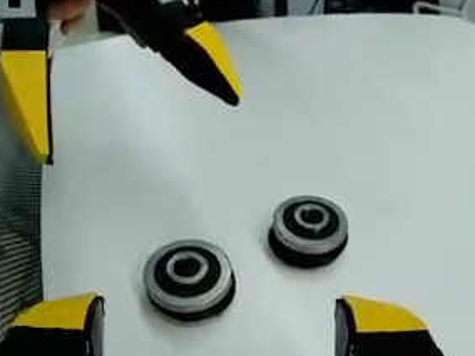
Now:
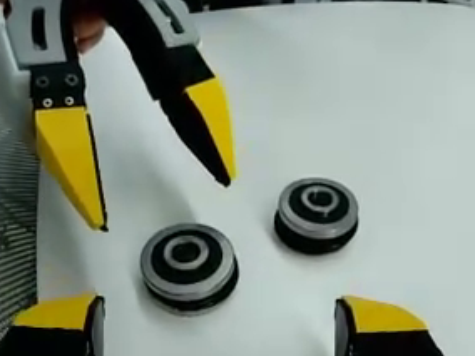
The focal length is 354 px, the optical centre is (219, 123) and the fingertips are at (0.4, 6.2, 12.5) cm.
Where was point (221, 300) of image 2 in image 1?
[220, 311]
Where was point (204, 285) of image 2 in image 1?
[203, 298]
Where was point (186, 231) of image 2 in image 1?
[187, 247]
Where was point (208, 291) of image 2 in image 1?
[207, 303]
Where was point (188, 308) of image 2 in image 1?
[189, 319]
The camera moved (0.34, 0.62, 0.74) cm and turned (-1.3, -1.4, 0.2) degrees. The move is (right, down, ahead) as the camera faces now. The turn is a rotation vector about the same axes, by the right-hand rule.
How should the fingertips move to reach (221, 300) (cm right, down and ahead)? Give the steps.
Match in image 1: (220, 311)
Lens distortion: too large to triangulate
Depth: about 13.8 cm
Right of the camera: about 0.1 cm
Down from the camera: about 7.6 cm
Offset = (right, down, depth) - fingertips = (0.1, 7.6, 13.8) - (0.4, 6.2, 12.5) = (-0.3, 1.4, 1.3) cm
Would closing now pinch that exact spot? maybe
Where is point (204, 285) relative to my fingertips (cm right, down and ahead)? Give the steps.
Match in image 1: (203, 298)
Lens distortion: too large to triangulate
Depth: about 13.2 cm
Right of the camera: about -0.6 cm
Down from the camera: about 6.5 cm
Offset = (right, down, depth) - fingertips = (-0.6, 6.5, 13.2) - (0.4, 6.2, 12.5) = (-1.0, 0.3, 0.7) cm
Would closing now pinch that exact spot? maybe
